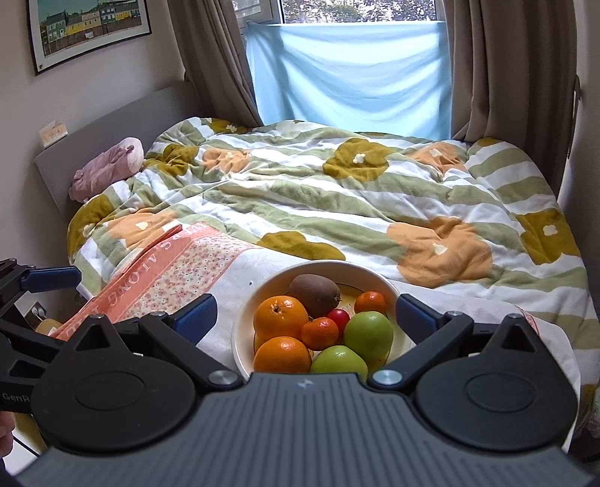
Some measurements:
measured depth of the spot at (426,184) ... 77.0 centimeters
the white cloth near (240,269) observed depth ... 42.7 centimeters
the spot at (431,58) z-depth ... 106.8 centimeters
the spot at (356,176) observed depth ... 90.4 centimeters
